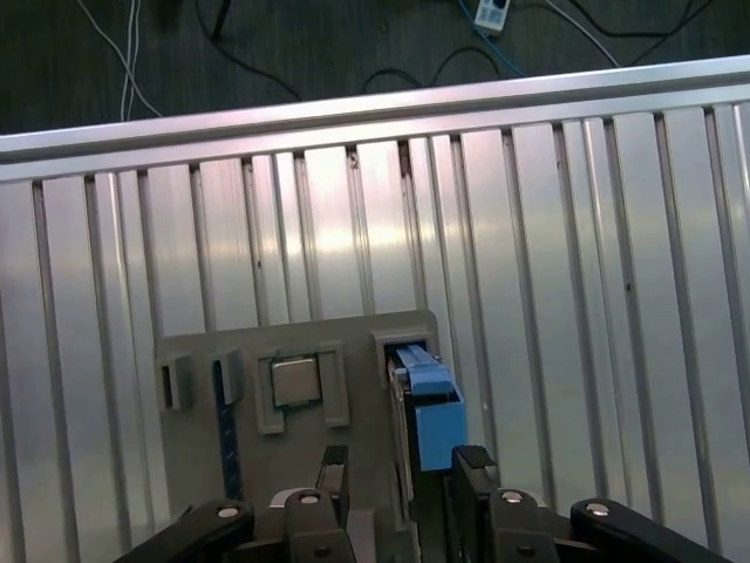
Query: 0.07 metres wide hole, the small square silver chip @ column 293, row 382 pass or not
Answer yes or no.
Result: yes
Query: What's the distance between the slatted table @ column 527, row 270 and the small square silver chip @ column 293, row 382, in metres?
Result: It's about 0.195 metres.
